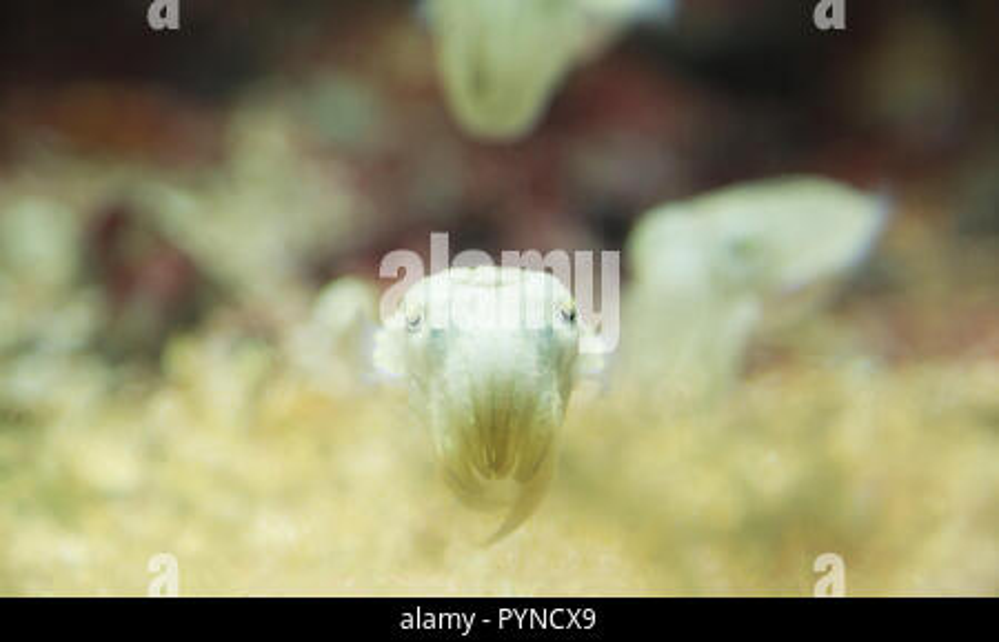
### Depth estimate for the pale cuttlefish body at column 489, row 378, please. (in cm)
Roughly 29.4 cm

